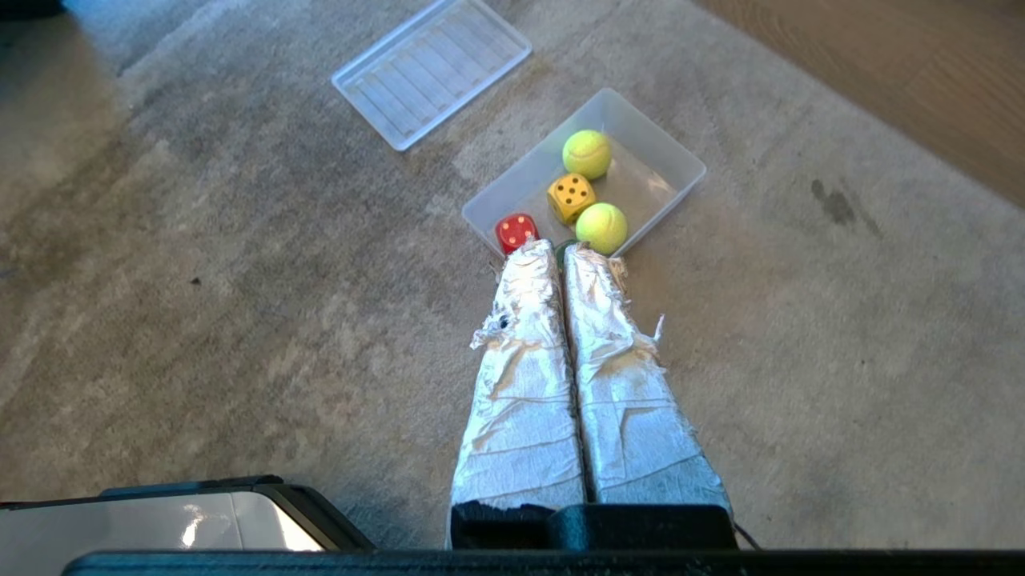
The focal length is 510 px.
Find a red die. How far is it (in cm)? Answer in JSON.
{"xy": [514, 229], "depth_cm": 66.5}
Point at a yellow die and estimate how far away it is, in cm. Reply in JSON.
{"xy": [571, 193], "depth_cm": 67.4}
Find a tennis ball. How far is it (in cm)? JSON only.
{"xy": [585, 150], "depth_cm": 68.0}
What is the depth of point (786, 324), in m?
0.657
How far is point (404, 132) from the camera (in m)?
0.783
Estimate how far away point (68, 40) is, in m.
0.890
